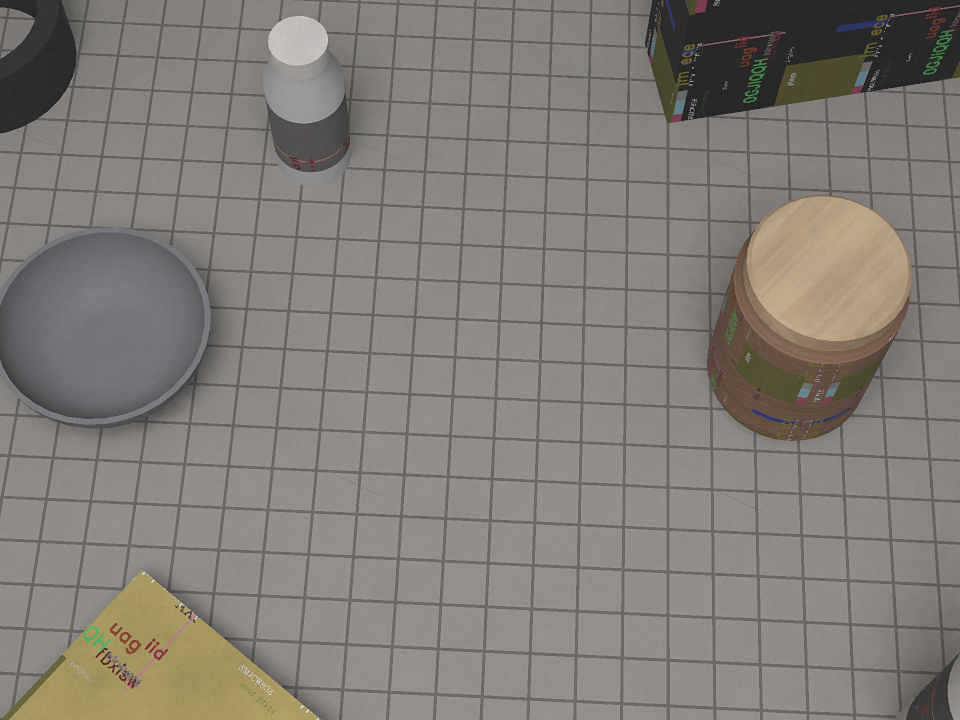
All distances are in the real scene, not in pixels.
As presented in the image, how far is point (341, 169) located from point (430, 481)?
0.189m

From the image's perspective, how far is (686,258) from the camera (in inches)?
36.69

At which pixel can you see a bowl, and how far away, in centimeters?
(102, 327), 90.5 centimeters

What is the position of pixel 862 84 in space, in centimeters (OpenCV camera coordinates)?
(21.7, -15.6, 97.0)

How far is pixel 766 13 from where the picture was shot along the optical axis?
0.887m

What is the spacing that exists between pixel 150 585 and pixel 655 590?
0.813ft

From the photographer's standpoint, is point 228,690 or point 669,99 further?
point 669,99

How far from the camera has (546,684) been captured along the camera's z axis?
83.2 centimetres

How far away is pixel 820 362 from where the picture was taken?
79.5 cm

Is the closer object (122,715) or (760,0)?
(122,715)

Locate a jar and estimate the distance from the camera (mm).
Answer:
(808,316), 783 mm

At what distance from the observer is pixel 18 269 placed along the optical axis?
883 mm

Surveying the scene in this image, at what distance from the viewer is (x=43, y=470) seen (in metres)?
0.875

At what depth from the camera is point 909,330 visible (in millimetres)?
916

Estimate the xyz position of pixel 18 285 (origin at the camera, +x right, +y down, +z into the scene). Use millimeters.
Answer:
(-239, -39, 886)

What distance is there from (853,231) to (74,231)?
41.7cm

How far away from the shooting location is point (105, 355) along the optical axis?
0.898 meters

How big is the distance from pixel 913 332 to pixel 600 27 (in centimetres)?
25.4

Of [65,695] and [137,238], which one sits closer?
[65,695]
